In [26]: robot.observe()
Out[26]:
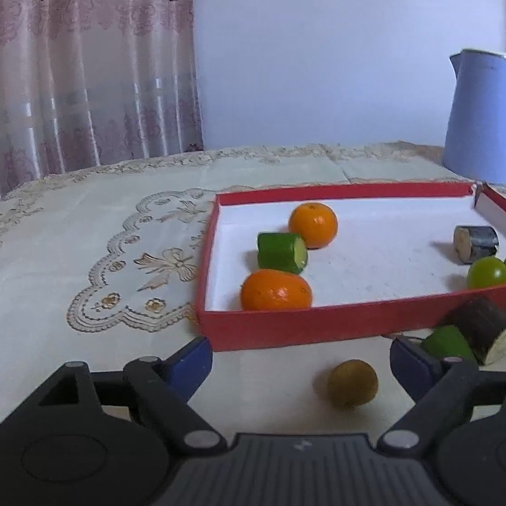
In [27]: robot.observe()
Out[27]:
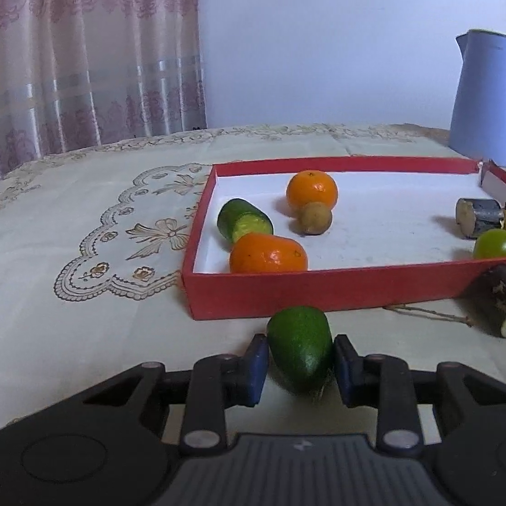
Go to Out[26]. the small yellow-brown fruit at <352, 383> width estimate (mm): 27
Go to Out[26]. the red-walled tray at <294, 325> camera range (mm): 197
